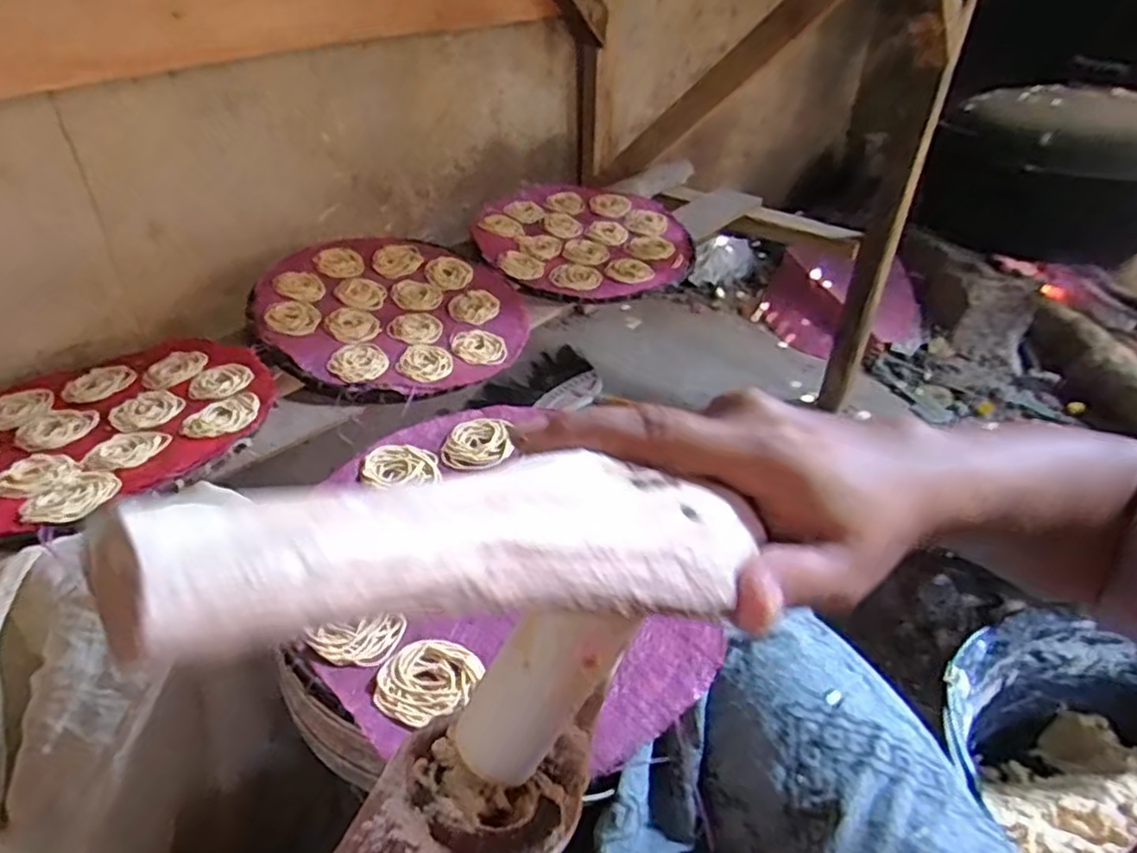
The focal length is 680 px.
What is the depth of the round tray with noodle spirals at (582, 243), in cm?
110.7
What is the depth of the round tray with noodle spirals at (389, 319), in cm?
91.8
